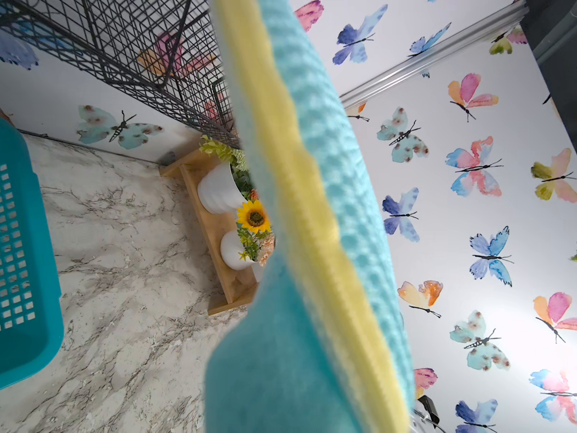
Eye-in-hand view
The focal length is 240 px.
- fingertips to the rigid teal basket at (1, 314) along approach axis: 13 centimetres
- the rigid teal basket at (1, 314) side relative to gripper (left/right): left
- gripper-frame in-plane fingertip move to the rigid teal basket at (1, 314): left by 31 centimetres / down by 11 centimetres
